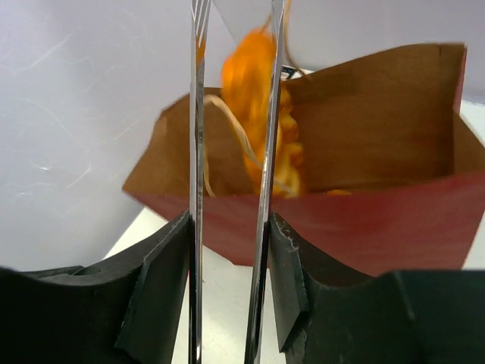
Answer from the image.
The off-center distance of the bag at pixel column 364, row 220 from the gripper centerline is 11 centimetres to the right.
